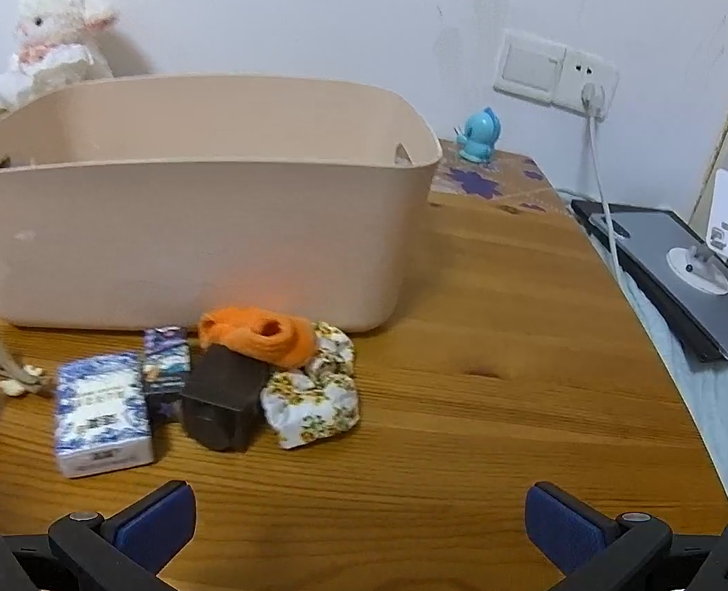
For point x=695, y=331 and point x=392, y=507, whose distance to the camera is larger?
Point x=695, y=331.
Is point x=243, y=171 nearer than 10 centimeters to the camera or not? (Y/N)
N.
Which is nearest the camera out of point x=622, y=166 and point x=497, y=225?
Point x=497, y=225.
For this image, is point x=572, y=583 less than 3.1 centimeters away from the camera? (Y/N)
N.
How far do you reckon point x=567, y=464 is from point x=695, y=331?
35.2 centimeters.
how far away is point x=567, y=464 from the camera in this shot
25.7 centimeters.
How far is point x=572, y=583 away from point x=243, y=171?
21.1 centimeters.
